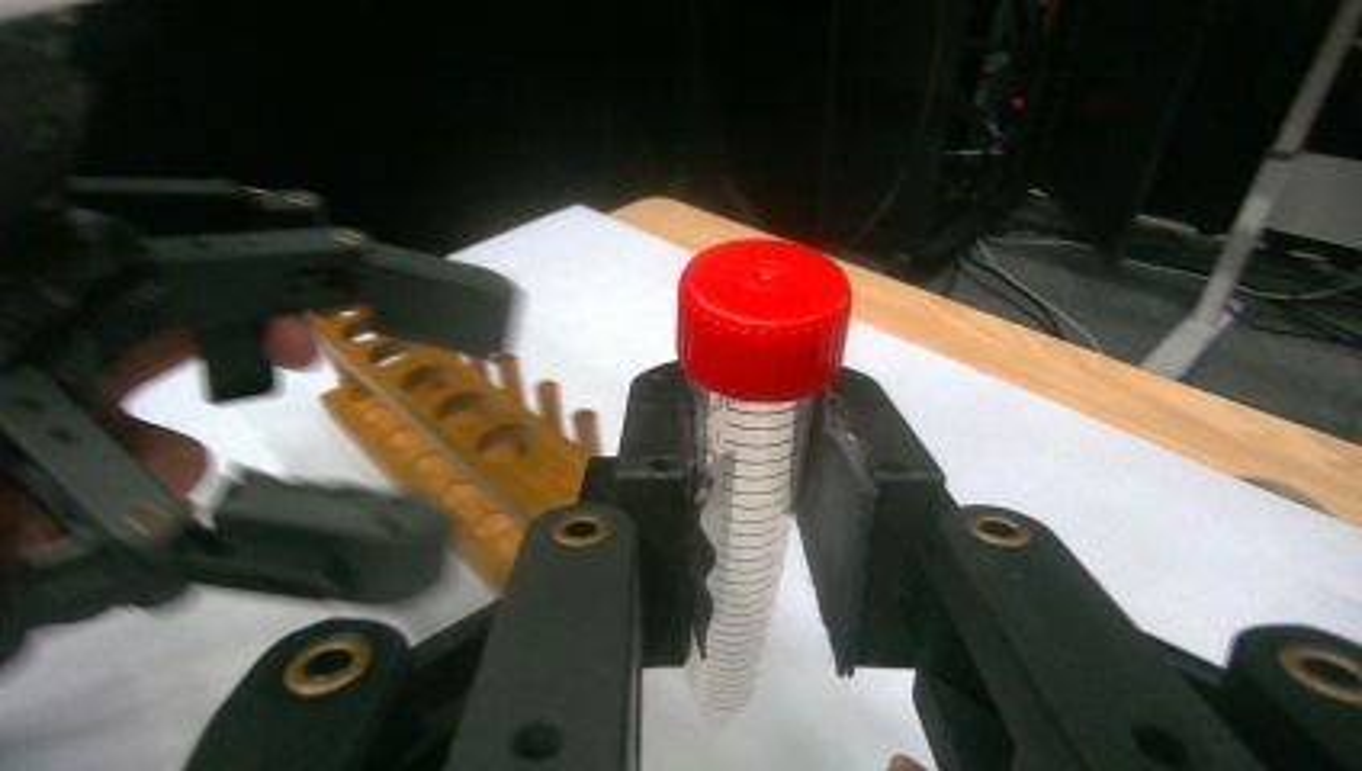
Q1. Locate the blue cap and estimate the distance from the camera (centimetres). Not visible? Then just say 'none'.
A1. none

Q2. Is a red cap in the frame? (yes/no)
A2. yes

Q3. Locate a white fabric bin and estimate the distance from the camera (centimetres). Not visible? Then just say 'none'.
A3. none

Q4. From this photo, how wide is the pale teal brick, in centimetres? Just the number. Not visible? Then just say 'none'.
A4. none

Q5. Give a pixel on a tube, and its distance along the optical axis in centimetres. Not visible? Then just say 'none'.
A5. column 746, row 544, 9.3 cm

